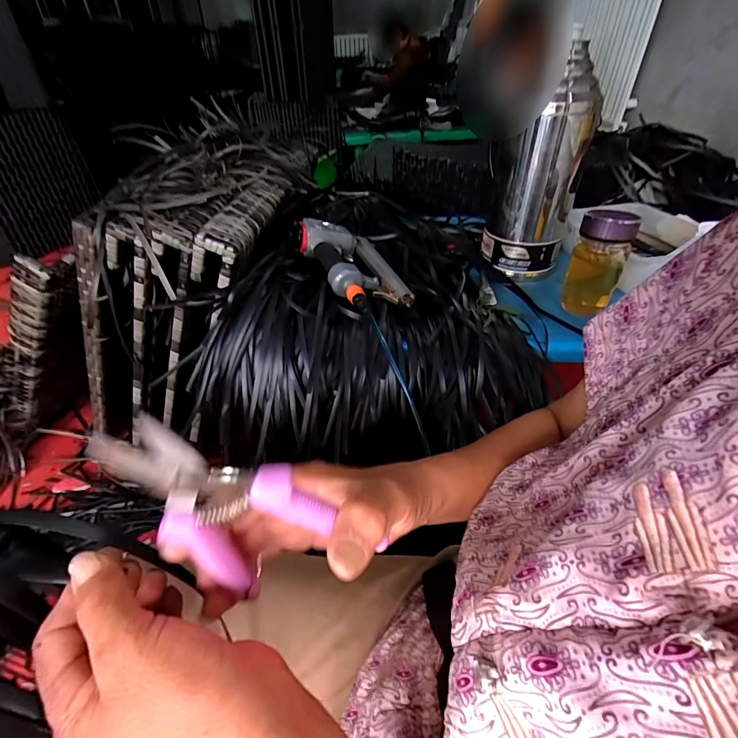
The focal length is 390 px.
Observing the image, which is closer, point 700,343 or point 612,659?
point 612,659

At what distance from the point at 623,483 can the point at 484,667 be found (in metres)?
0.095

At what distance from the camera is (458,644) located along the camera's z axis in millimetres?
181

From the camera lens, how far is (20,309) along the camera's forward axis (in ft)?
2.559

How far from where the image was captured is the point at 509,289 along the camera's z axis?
0.736 metres

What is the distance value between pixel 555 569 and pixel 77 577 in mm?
229

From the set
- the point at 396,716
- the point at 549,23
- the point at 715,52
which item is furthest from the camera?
the point at 549,23

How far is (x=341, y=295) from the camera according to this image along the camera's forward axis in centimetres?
65.5

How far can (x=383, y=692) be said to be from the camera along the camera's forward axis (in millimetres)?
260

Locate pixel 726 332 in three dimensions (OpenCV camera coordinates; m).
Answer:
(0.174, -0.018, 0.190)

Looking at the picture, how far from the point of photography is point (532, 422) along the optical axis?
0.367 m

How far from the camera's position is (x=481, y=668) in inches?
6.04

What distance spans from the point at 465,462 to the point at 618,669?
175mm

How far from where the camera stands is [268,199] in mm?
763

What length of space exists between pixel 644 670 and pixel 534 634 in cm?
3.8

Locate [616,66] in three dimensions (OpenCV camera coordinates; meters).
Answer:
(0.941, -1.153, 1.488)

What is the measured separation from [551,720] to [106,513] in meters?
1.104

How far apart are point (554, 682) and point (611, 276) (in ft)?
2.075

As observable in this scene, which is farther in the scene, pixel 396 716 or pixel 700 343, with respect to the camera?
pixel 396 716

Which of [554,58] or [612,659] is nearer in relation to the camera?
[612,659]

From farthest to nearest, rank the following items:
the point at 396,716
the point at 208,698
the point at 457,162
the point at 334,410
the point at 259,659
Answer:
the point at 457,162 → the point at 334,410 → the point at 396,716 → the point at 259,659 → the point at 208,698

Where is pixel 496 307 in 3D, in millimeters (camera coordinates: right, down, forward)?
(215, -103, 658)

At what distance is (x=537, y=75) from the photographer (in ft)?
5.393
